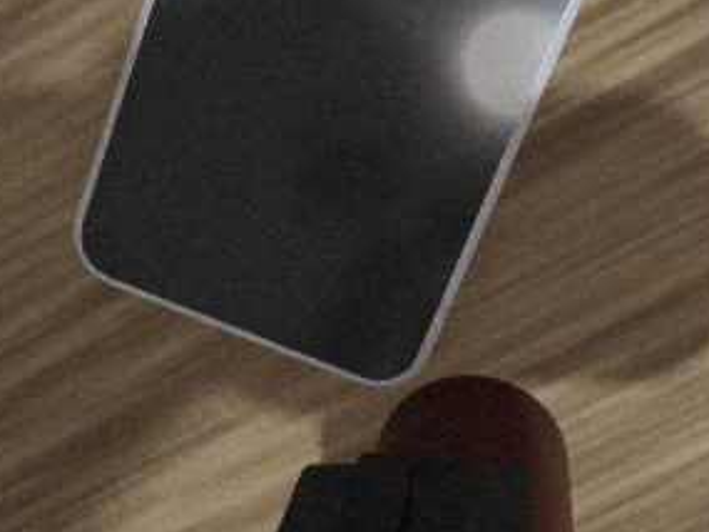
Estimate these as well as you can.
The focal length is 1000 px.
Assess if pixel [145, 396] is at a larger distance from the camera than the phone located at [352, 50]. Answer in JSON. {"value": true}
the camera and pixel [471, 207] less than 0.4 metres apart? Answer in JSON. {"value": true}
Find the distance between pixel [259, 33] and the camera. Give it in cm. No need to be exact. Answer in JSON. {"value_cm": 17}
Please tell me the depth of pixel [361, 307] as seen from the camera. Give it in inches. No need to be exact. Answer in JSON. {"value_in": 7}
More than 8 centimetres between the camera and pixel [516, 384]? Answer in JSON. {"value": true}
